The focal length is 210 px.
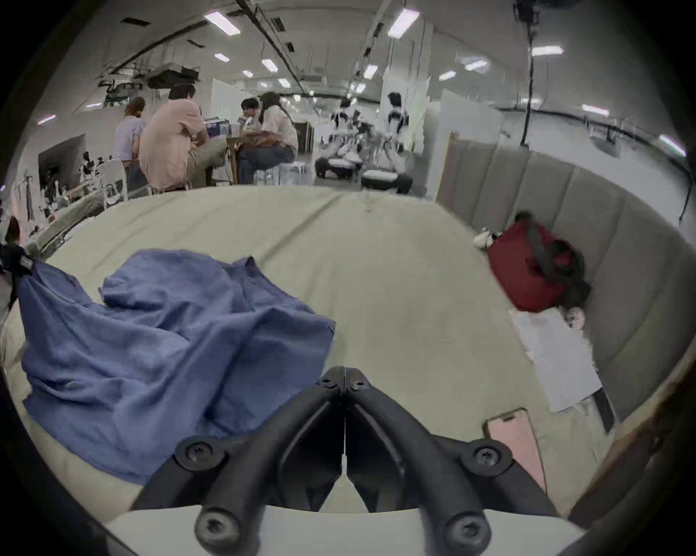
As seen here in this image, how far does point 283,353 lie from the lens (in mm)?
202

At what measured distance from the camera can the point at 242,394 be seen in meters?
0.165

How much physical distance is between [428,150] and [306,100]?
578.3 cm

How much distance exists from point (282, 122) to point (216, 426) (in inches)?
80.71

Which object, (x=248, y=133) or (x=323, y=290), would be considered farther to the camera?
(x=248, y=133)

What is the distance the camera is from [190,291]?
0.850ft

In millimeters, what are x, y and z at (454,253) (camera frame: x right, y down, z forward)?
(269, -64, 479)

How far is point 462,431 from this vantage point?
6.17 inches

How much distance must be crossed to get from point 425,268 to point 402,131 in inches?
108.47

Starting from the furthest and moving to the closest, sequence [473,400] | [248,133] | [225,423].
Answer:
1. [248,133]
2. [473,400]
3. [225,423]

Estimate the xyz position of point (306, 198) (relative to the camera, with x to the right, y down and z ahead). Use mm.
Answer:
(-147, -287, 693)

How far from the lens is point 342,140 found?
9.956 ft

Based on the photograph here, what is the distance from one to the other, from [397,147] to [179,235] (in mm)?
2831

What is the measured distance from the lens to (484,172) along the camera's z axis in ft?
1.841

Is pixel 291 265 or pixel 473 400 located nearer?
pixel 473 400

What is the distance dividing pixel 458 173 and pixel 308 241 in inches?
27.99

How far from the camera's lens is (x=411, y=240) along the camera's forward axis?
0.497 m

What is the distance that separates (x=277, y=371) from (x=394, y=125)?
2878 mm

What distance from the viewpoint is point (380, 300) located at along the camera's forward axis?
1.013 ft

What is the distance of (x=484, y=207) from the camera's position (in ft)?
1.924

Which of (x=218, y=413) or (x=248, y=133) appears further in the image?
(x=248, y=133)

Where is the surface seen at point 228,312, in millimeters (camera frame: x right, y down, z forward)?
(-150, 43, 229)

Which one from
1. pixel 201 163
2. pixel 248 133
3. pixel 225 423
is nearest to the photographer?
pixel 225 423
